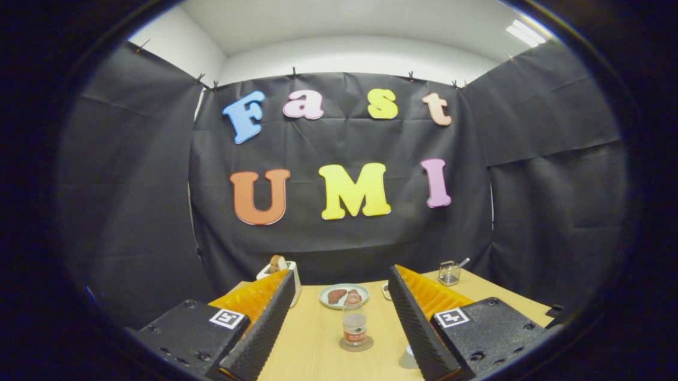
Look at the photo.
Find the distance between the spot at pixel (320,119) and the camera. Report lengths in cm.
102.3 cm
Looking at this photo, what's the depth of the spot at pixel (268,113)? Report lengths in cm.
100.2 cm
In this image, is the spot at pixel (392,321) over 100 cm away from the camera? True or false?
false
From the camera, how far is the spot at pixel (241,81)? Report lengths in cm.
103.5 cm
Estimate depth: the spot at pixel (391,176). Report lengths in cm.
99.2 cm
